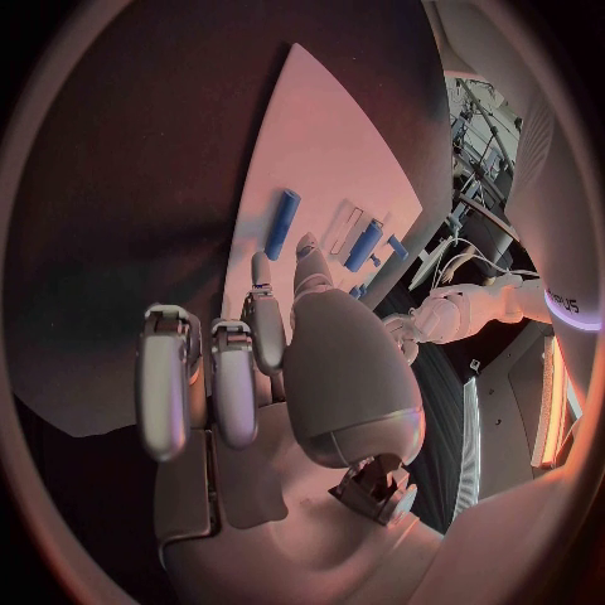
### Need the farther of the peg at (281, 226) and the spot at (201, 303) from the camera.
The spot at (201, 303)

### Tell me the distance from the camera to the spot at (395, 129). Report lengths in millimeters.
127mm

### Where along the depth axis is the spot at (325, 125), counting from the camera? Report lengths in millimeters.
99mm

